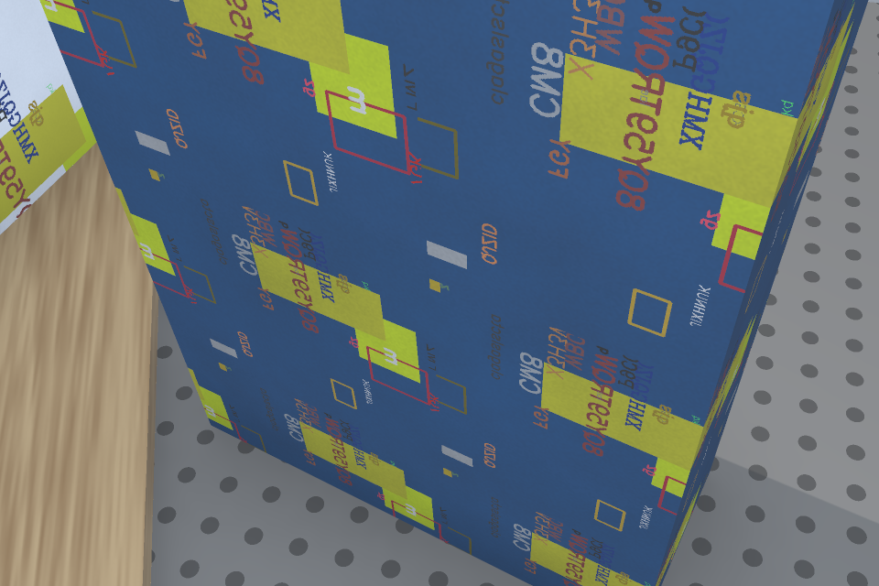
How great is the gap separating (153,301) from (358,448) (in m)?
0.12

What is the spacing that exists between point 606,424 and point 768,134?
3.36 inches

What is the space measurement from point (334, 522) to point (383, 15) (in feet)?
0.60

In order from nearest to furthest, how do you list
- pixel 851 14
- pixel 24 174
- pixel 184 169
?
pixel 851 14 < pixel 184 169 < pixel 24 174

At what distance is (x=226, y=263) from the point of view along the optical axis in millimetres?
235

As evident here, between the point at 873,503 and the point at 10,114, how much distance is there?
12.80 inches

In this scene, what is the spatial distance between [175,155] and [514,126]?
91 millimetres

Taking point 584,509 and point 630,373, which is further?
point 584,509

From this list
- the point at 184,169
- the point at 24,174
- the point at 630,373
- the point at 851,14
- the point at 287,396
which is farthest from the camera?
the point at 24,174

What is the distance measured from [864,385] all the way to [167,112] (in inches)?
9.46

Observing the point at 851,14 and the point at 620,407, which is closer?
the point at 851,14

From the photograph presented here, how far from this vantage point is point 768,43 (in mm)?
122

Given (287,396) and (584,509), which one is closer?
(584,509)

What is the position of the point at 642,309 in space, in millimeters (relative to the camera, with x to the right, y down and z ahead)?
(36, 3, 170)

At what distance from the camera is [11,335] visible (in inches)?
13.24

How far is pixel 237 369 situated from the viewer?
0.903 feet

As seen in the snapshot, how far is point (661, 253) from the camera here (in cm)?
15.8

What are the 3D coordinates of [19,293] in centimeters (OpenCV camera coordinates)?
(-15.3, 0.0, 34.9)

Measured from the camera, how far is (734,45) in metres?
0.12

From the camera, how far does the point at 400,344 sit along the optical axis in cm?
22.0

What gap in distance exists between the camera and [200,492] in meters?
0.30

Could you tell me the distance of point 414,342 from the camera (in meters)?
0.22

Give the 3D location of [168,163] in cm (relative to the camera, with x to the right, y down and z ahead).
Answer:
(-6.1, -2.9, 21.6)
